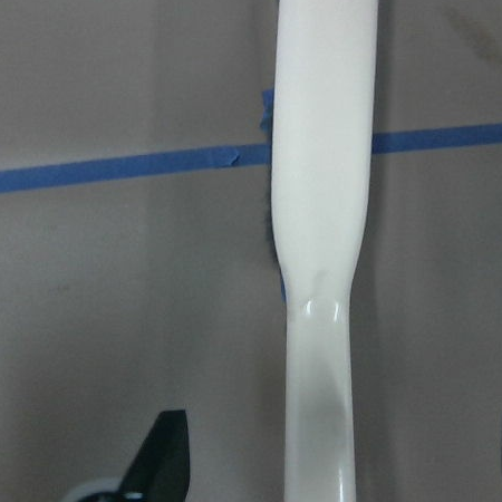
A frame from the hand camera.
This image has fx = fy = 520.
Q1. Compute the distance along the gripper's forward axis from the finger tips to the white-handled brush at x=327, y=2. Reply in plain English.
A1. 55 mm forward.

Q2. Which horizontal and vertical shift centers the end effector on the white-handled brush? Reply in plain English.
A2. 3 mm to the left and 142 mm up.

